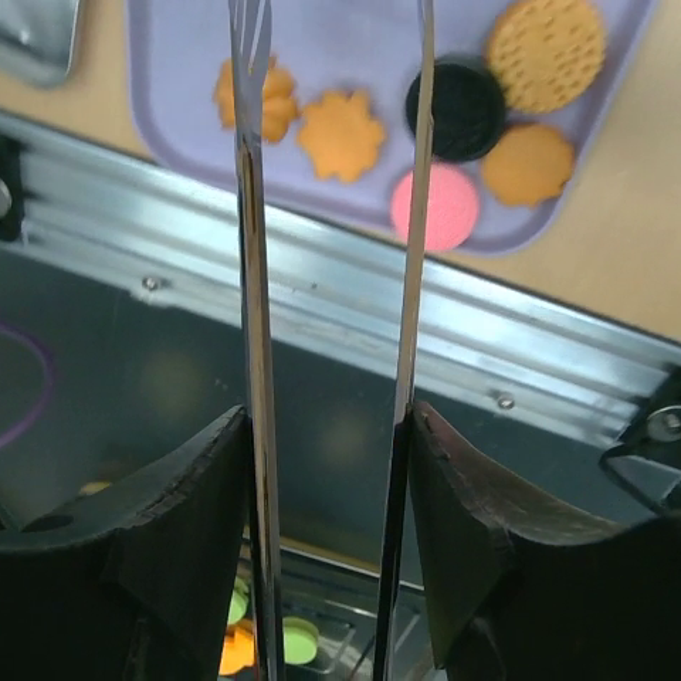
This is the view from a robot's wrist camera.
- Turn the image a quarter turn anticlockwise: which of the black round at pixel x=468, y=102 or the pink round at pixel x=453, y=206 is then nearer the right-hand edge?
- the pink round
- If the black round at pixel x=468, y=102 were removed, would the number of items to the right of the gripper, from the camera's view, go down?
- yes
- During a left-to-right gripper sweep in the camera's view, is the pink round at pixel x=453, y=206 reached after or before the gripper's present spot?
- after
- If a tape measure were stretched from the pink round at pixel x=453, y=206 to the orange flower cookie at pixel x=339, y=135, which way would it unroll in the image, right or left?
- left
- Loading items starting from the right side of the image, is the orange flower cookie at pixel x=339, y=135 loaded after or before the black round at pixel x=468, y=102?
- after
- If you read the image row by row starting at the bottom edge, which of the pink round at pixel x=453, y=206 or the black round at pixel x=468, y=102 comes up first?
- the pink round
